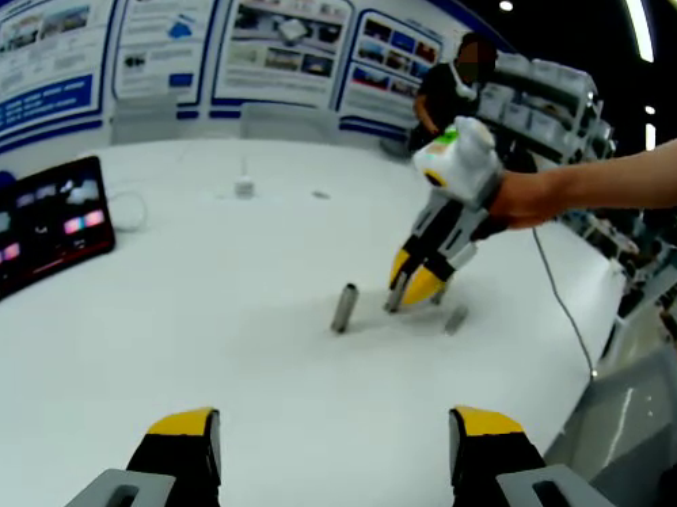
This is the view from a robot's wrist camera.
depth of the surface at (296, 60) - 1818 mm
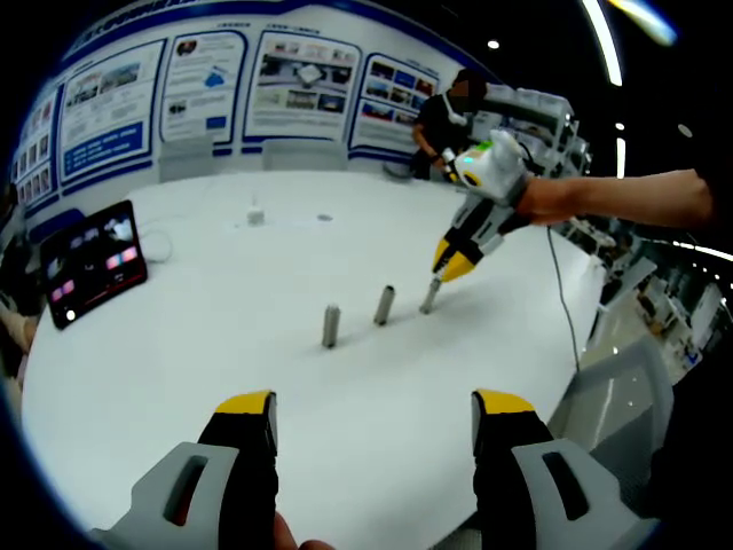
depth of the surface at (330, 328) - 248 mm
